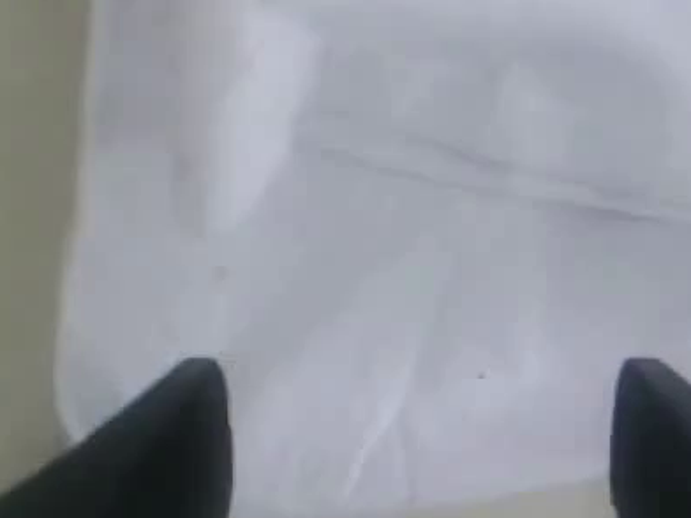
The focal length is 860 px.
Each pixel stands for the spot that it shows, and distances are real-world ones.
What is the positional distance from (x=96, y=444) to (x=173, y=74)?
12.9 centimetres

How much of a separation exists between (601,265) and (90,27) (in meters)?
0.170

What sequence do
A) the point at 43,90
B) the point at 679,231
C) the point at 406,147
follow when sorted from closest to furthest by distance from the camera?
the point at 43,90 < the point at 406,147 < the point at 679,231

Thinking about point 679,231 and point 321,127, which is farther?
point 679,231

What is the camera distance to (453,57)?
236 millimetres

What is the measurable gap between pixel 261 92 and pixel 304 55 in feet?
0.047

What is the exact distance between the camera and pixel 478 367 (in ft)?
0.910

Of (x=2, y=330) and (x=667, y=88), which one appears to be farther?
(x=667, y=88)

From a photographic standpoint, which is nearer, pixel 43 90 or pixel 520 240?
pixel 43 90

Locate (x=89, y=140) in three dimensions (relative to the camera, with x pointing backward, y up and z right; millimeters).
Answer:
(-212, 28, -60)

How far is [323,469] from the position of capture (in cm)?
27.1

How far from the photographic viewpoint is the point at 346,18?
0.731 feet

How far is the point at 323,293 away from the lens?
0.249 meters

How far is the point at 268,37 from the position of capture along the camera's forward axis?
0.218 m

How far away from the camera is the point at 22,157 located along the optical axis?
0.208 m

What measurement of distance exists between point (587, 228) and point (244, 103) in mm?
119

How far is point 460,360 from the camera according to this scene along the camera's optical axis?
274 millimetres

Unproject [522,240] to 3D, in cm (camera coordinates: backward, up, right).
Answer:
(-26.7, 0.6, 5.5)

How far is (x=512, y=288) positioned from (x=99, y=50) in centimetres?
13.9

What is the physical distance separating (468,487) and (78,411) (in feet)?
0.432

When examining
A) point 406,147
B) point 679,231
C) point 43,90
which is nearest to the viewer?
point 43,90

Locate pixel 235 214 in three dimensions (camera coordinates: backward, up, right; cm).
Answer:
(-23.1, 1.2, -2.9)

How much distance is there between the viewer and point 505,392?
0.285 m
